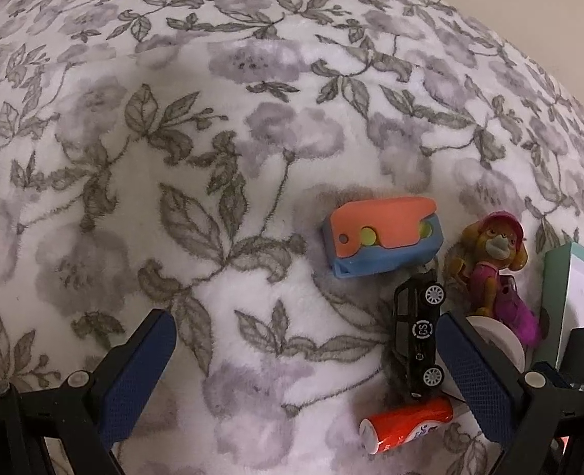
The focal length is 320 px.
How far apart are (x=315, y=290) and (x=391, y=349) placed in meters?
0.06

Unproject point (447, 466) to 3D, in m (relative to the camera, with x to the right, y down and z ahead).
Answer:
(0.100, 0.153, 0.148)

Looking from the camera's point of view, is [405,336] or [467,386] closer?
[467,386]

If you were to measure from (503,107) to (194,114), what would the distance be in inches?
11.27

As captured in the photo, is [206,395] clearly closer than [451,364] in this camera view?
No

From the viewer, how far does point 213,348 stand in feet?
0.51

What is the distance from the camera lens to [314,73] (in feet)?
0.71

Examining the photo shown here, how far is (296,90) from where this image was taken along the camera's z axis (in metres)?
0.21

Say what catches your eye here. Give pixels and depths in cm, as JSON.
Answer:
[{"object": "red tube", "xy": [408, 430], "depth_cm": 13.4}, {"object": "teal-rimmed white tray", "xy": [557, 297], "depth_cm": 17.1}, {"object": "orange-and-blue block", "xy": [383, 238], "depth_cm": 16.6}, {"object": "black toy car", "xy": [417, 333], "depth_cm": 14.7}]

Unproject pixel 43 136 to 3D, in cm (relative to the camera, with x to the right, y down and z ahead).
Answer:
(-19.0, -7.3, 17.5)

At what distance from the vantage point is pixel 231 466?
0.14 m

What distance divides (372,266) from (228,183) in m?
0.10

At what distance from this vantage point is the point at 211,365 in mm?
154

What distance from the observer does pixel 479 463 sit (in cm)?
15.0

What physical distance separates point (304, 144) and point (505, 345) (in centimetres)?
17.1

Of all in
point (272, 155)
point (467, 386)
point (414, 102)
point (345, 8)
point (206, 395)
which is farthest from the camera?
point (345, 8)

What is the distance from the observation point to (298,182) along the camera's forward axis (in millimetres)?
190

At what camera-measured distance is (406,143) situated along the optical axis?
0.690 feet
